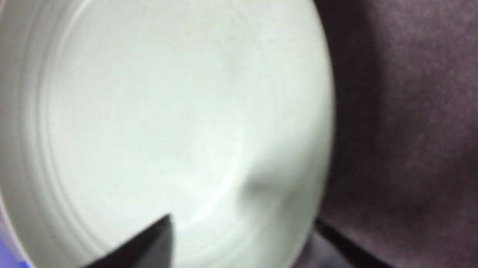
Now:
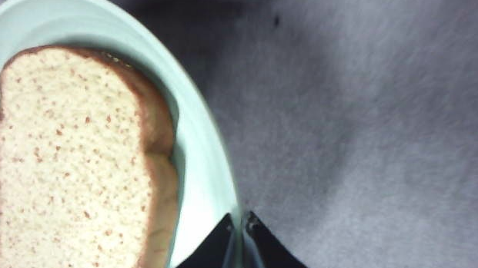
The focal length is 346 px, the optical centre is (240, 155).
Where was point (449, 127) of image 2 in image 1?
out of view
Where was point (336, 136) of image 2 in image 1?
out of view
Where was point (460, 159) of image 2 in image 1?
out of view
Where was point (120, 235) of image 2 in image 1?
out of view
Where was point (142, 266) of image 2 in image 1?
out of view
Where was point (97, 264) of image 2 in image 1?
out of view
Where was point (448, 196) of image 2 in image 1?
out of view
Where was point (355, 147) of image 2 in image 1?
out of view
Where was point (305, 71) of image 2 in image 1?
out of view
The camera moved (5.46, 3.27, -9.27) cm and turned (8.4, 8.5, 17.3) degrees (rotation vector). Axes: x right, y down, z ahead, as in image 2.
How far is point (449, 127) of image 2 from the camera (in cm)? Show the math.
Match in image 1: out of view, so can't triangulate
Depth by eye ≈ 18.9 cm
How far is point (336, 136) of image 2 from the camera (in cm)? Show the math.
Match in image 1: out of view, so can't triangulate
Depth by eye ≈ 20.6 cm
